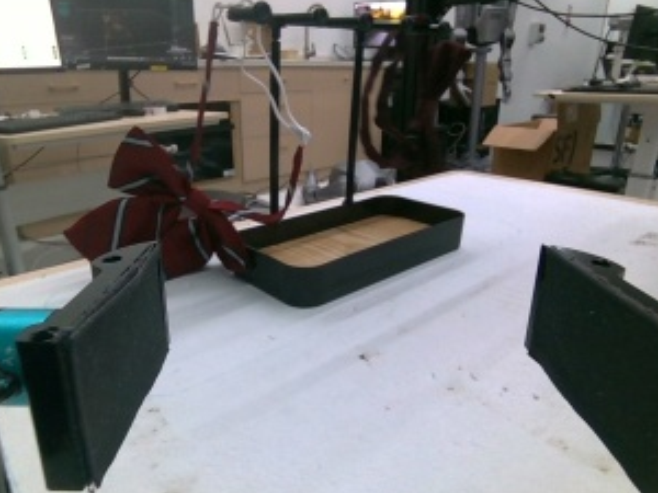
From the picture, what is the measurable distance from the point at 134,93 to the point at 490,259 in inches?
93.61

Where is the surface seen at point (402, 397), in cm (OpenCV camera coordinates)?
(3.6, 7.5, 23.9)

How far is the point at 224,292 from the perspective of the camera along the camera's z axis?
1.138ft

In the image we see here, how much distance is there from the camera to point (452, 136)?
12.249ft

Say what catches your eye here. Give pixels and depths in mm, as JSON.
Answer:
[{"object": "tray", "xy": [362, 272], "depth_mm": 348}]

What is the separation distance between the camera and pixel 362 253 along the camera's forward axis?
342 millimetres

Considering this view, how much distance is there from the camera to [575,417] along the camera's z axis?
229 mm

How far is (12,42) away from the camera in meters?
1.407

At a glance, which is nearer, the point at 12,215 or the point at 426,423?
the point at 426,423

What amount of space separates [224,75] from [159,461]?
288.6 centimetres

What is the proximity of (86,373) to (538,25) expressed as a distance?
5062 mm

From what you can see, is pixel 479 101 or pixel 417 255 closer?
pixel 417 255

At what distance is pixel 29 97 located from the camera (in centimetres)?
209.1

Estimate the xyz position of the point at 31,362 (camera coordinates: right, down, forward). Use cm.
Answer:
(-4.0, 1.6, 6.1)

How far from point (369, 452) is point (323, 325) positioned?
10.9 cm

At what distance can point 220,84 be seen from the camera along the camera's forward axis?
279.3 centimetres

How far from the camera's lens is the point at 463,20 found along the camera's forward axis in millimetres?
3374

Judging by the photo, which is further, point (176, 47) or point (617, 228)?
point (176, 47)
